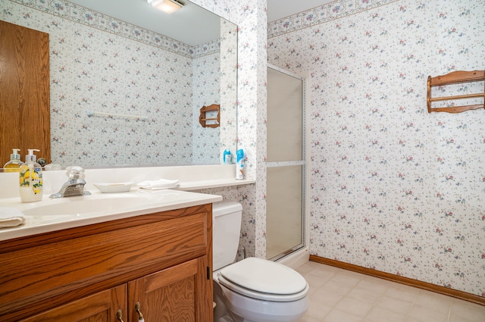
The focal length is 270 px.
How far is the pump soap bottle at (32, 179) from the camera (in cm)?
102.4
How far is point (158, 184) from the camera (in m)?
1.41
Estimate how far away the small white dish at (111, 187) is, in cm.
127.1
